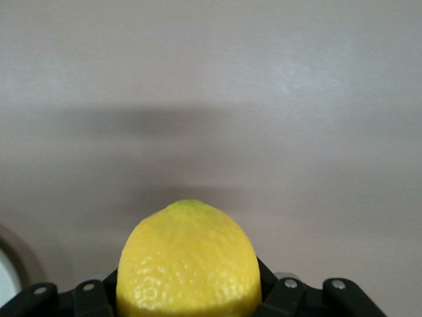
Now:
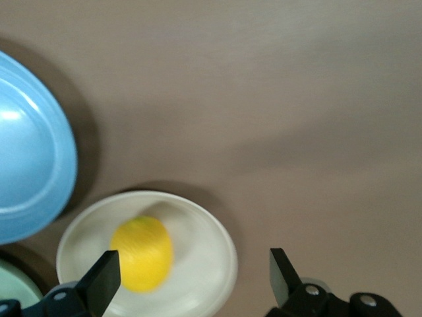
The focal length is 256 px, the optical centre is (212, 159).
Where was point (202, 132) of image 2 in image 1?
[0, 179]
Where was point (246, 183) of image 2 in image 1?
[35, 233]
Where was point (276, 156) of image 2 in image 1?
[64, 218]
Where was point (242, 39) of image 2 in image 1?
[39, 114]
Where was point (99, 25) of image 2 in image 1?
out of view
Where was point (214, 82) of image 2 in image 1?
[12, 142]
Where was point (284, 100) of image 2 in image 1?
[72, 172]
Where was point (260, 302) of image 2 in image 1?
out of view
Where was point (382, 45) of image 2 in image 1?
[163, 149]
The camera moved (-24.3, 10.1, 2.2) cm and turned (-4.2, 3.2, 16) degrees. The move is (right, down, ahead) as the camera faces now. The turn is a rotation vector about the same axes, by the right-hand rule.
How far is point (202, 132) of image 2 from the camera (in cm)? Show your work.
Same point in image 1: (0, 179)
Lens distortion: small
Without the rotation = (0, 179) rotated by (4.2, -3.2, -16) degrees = (-11, 223)
Shift in x = -11 − 202 = -213 px
Pixels from centre = -11 − 212 = -223 px
Depth = (focal length × move right − pixels from centre × move ahead) / shift = (256 × (-24.3) − (-223) × 2.2) / (-213) = (-6220.8 − (-490.6)) / (-213) = -5730.2 / (-213) = 26.9 cm
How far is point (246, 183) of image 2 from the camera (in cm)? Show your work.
Same point in image 1: (35, 233)
Lens distortion: small
Without the rotation = (35, 233) rotated by (4.2, -3.2, -16) degrees = (44, 264)
Shift in x = 44 − 246 = -202 px
Pixels from centre = 44 − 212 = -168 px
Depth = (focal length × move right − pixels from centre × move ahead) / shift = (256 × (-24.3) − (-168) × 2.2) / (-202) = (-6220.8 − (-369.6)) / (-202) = -5851.2 / (-202) = 29.0 cm
